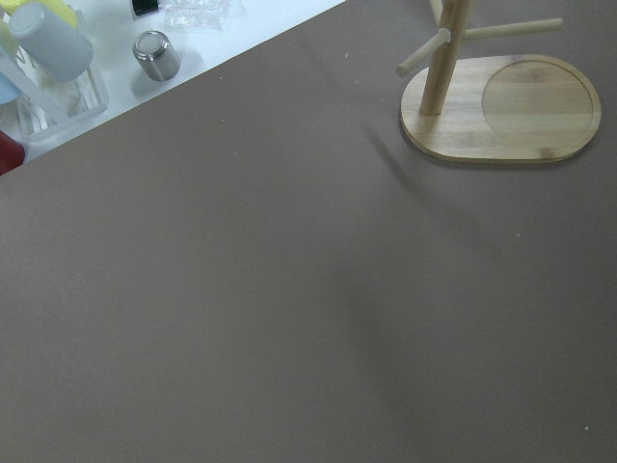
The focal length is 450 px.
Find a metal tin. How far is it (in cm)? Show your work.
Location: (155, 53)
Edge pixels: (140, 66), (172, 45)
Apparent size = √((172 − 140)² + (66 − 45)²) = 38 px
Real size ≈ 5.6 cm
Depth = focal length × real size / apparent size = 450 × 5.6 / 38 = 66.3 cm
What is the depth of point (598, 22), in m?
0.541
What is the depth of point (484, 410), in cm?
42.0
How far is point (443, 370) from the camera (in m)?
0.434
